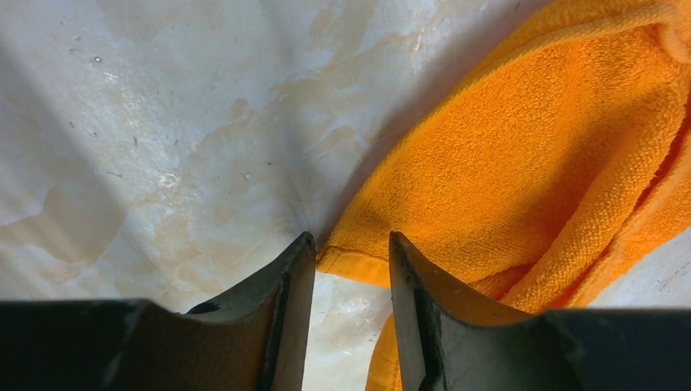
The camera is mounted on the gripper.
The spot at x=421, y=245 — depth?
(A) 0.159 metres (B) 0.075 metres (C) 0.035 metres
A
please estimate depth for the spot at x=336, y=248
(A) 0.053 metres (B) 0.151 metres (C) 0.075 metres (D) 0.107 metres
B
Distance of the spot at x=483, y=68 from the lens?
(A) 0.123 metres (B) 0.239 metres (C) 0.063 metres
A
